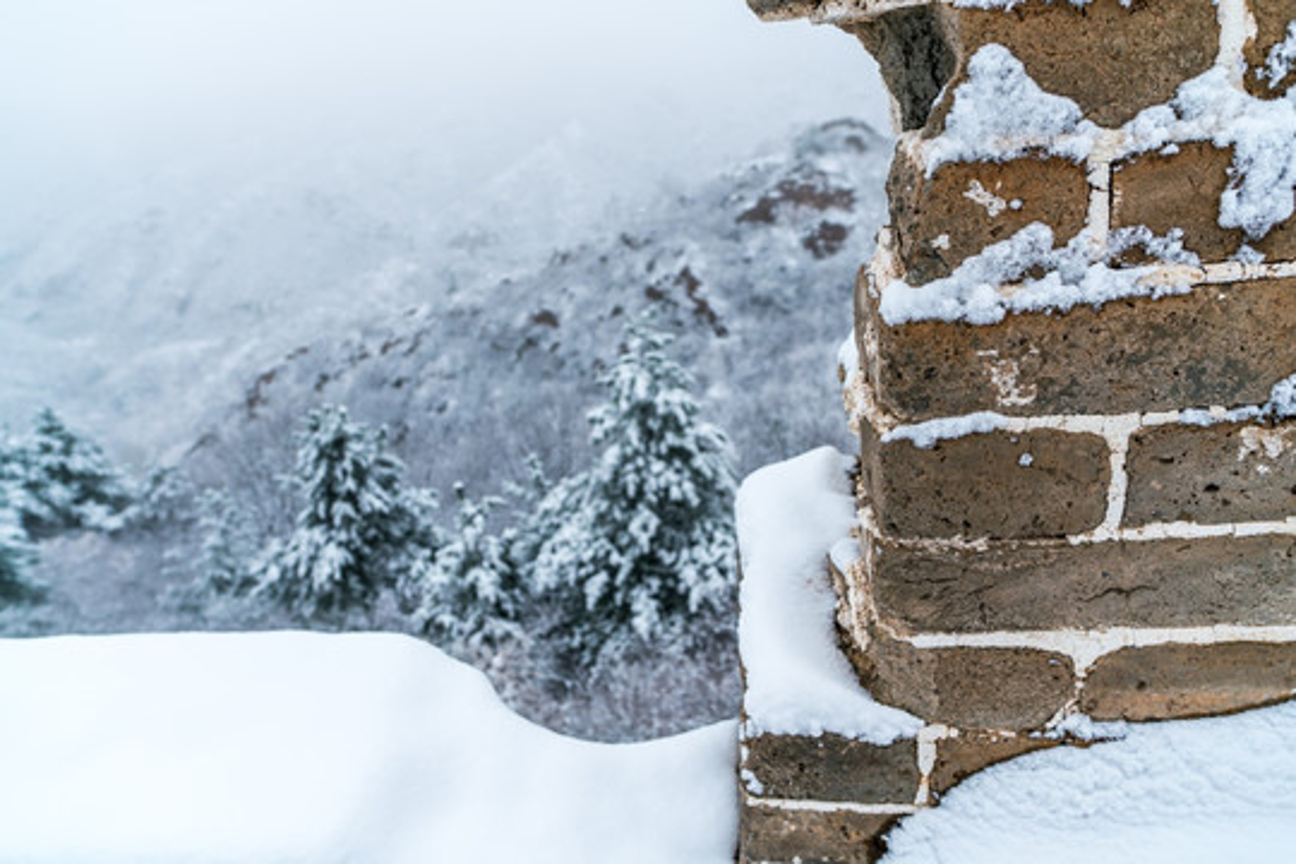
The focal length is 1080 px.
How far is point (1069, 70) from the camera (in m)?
0.753
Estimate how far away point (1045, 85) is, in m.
0.755
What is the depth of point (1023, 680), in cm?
87.2
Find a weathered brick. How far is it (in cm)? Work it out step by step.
Position in the image: (987, 486)
Edge pixels: (865, 486), (1110, 481)
Apparent size = sqrt((1110 - 865)^2 + (486 - 481)^2) = 245 px
Physical size ≈ 19.0 cm
Depth = focal length * physical size / apparent size = 1080 * 19.0 / 245 = 83.8 cm
